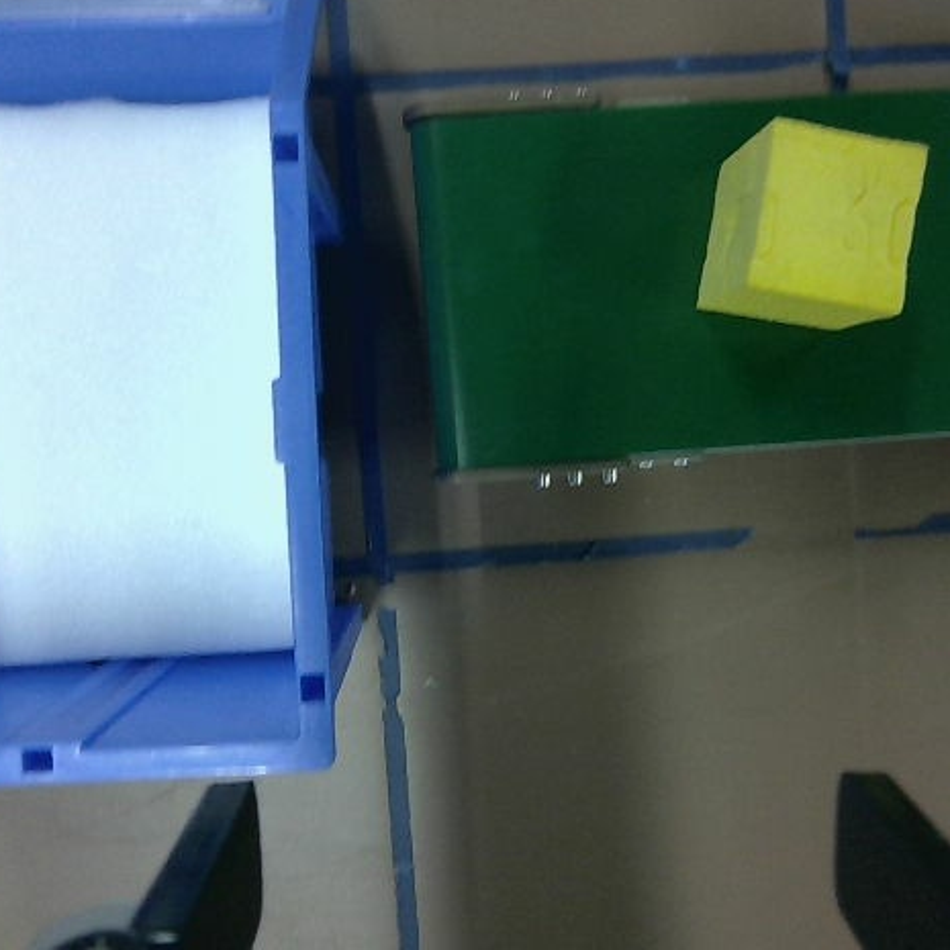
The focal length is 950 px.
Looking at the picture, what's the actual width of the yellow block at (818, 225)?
7.8 cm, roughly.
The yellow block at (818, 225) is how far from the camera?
About 35.1 cm.
